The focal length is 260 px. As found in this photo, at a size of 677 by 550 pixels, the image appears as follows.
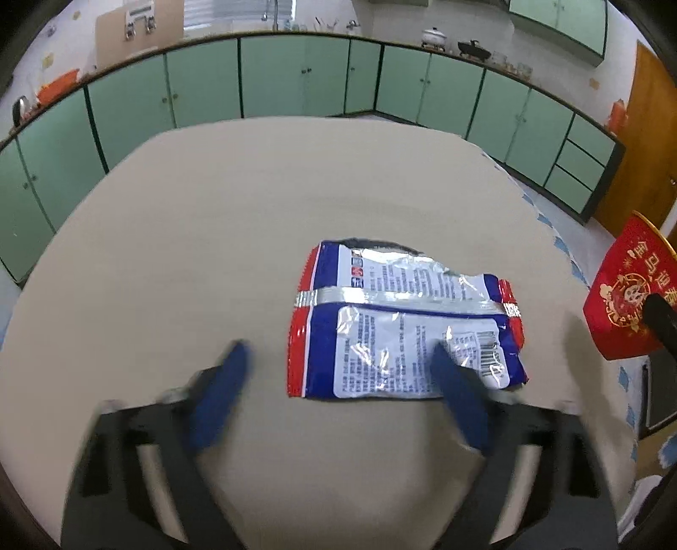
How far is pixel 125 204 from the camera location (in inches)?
7.38

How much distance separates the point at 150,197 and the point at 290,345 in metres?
0.210

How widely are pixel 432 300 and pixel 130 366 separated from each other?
0.165 metres

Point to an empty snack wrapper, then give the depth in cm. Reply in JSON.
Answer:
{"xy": [397, 326], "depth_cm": 11.8}

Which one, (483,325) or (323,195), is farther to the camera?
(323,195)

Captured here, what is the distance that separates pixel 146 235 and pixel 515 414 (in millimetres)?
242

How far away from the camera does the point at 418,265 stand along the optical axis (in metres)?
0.141

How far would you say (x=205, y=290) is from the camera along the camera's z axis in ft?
0.438

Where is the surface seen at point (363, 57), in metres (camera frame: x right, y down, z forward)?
(0.176, -1.812, 1.560)

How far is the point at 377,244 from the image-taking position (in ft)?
0.523

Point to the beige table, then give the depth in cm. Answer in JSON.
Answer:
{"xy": [190, 237], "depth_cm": 16.0}

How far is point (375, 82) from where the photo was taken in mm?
1858

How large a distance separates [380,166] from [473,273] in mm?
146

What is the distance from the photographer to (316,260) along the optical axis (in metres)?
0.138

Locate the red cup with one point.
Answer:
[622,301]

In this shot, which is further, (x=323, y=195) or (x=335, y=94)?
(x=335, y=94)

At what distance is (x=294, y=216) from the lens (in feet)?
0.590

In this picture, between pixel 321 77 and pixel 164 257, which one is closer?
pixel 164 257

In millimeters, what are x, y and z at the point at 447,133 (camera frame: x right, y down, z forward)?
(170, -235, 350)

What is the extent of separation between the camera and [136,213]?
0.178 m
